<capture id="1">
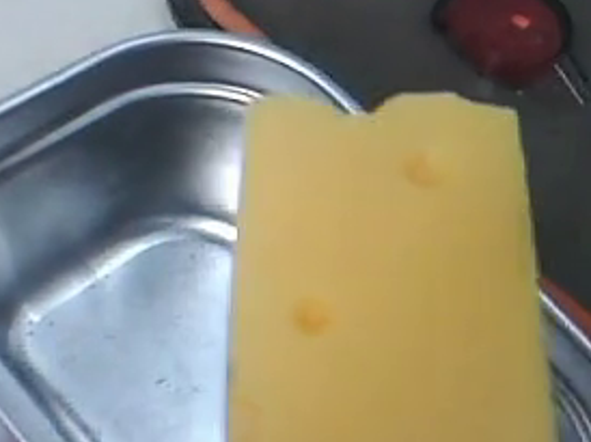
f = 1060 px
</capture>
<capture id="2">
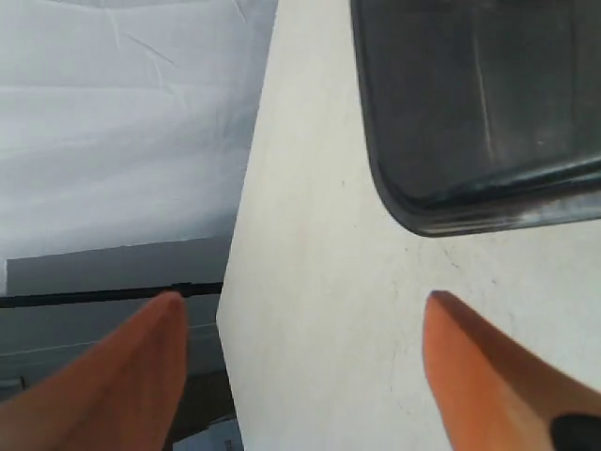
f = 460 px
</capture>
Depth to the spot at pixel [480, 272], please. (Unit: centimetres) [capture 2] The camera is 24.9 centimeters from the spot at pixel [480, 272].
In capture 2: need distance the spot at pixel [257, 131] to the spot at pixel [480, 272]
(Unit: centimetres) My estimate is 41.0 centimeters.
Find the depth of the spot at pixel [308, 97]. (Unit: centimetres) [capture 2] I'd say 45.0 centimeters.
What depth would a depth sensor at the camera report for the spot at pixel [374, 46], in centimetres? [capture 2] The camera is 21.9 centimeters from the spot at pixel [374, 46].
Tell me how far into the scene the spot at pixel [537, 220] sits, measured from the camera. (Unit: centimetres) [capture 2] Roughly 14.4 centimeters from the viewpoint.
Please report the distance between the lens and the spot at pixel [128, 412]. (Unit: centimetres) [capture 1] 24.1 centimeters.
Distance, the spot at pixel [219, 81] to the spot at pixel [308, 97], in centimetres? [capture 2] Estimated: 21.9 centimeters.
